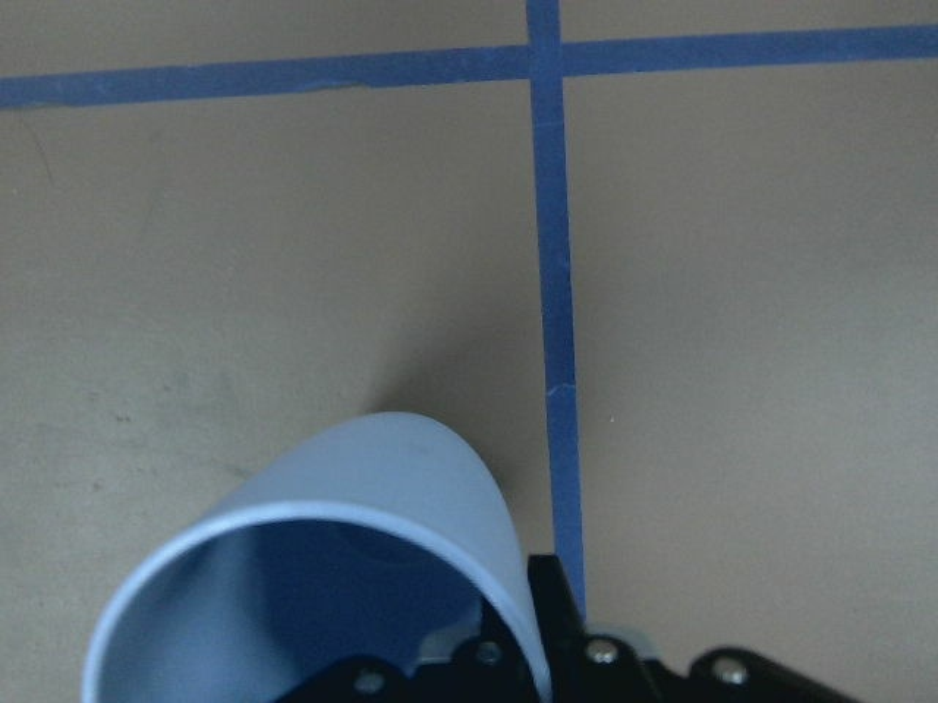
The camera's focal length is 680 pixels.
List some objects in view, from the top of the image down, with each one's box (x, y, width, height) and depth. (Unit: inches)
blue tape: [528, 0, 58, 614], 8.1 in
blue tape: [563, 25, 375, 51], 8.0 in
blue tape: [0, 45, 528, 63], 8.0 in

